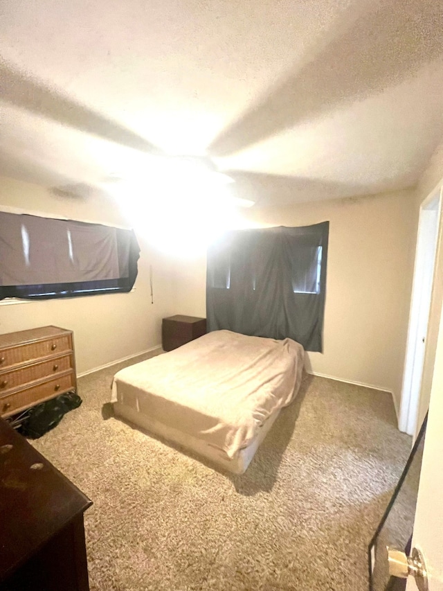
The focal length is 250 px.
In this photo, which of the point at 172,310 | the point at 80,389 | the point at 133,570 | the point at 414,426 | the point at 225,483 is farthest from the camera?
the point at 172,310

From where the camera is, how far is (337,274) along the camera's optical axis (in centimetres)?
318

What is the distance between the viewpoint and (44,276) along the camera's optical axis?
110 inches

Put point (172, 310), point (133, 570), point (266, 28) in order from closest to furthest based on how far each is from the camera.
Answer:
point (266, 28) < point (133, 570) < point (172, 310)

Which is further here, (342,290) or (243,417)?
(342,290)

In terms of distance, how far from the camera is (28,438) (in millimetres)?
2078

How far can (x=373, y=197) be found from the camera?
289 centimetres

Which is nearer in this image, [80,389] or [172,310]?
[80,389]

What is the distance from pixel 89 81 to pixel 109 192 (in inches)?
77.9

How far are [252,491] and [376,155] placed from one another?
8.35 ft

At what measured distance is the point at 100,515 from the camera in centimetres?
145

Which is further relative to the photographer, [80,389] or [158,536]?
[80,389]

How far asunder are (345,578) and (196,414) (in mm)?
1113

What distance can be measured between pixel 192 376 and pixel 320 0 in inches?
92.3

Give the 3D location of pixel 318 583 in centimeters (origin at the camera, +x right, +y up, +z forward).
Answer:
(45, -135, 117)

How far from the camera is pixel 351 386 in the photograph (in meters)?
3.09

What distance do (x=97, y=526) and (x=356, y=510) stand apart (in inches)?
60.1

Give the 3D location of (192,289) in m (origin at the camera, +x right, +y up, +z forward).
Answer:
(-0.50, 0.11, 4.36)

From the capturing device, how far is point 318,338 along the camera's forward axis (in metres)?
3.34

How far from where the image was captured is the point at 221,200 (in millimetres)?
3016

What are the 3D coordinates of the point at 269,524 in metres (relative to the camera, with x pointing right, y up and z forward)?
(0.28, -1.31, 1.42)

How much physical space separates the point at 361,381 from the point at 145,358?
9.95 feet

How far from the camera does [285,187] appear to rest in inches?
105
